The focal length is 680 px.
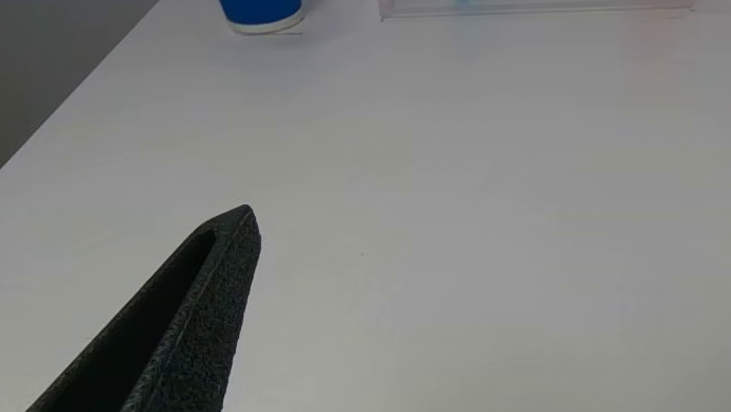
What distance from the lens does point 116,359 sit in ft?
0.29

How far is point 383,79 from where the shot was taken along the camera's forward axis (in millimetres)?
467

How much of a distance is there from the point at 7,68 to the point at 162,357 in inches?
35.71

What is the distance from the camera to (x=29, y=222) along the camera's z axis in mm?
386

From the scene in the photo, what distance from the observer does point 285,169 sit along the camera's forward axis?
0.40 meters

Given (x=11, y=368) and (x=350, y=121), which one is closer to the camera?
(x=11, y=368)

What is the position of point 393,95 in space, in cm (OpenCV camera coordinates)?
(2.0, -7.1, 44.9)

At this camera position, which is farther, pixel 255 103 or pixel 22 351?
pixel 255 103

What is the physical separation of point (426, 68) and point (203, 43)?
18.1cm

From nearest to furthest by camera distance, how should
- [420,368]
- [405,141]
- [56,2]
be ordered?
1. [420,368]
2. [405,141]
3. [56,2]

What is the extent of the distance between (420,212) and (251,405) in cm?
13.0

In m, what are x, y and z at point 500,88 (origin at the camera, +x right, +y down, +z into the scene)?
(0.089, -0.076, 0.439)

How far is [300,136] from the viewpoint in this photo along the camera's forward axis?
42.3 cm

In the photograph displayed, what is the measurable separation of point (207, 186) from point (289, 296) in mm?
106

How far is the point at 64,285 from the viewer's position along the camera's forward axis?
342 mm

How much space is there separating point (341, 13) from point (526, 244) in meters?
0.32

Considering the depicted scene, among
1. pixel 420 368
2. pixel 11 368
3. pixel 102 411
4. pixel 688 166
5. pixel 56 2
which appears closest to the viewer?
pixel 102 411

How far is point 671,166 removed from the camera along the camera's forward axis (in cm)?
34.8

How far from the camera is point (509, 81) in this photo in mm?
446

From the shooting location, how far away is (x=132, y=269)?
343 mm

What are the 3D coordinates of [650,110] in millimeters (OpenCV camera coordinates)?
(172, -58, 396)

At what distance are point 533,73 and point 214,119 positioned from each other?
0.684ft

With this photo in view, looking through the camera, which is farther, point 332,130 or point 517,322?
point 332,130
